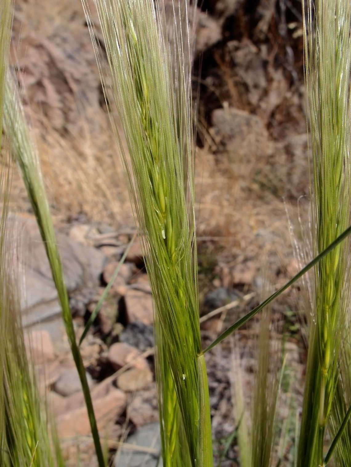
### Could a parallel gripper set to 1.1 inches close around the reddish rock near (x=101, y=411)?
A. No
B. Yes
A

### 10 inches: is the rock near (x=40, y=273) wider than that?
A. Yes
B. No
B

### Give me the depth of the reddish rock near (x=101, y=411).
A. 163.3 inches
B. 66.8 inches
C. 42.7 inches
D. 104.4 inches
C

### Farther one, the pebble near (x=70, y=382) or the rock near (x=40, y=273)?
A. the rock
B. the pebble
A

